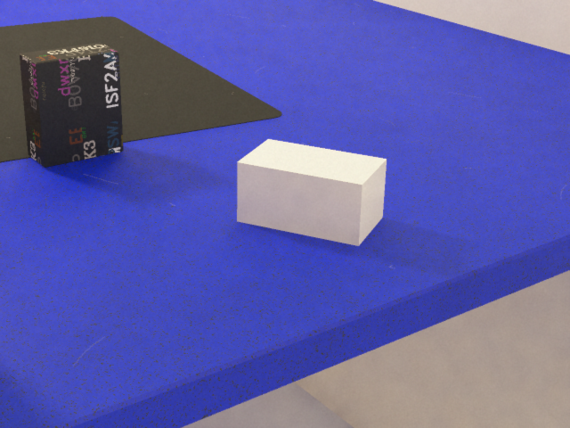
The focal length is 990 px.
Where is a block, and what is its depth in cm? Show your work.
Pixel: (311, 191)
Endpoints: (237, 179), (382, 204)
Size in pixels = √((382 - 237)² + (204 - 179)²) = 147 px
Physical size ≈ 10.1 cm
Depth = focal length × physical size / size in pixels = 990 × 10.1 / 147 = 68.0 cm
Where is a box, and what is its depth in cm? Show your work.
Pixel: (72, 103)
Endpoints: (68, 47), (78, 160)
Size in pixels = √((78 - 68)² + (160 - 47)²) = 113 px
Physical size ≈ 8.7 cm
Depth = focal length × physical size / size in pixels = 990 × 8.7 / 113 = 76.2 cm
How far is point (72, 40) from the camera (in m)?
1.11
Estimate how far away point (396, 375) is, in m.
1.50
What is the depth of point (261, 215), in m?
0.67
